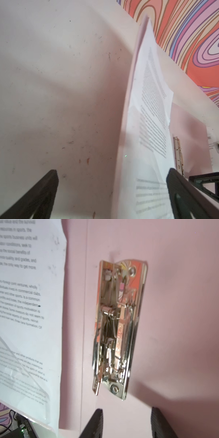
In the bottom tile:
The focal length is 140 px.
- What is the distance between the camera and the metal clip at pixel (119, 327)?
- 10.1 cm
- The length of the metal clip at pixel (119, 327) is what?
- 9.9 cm
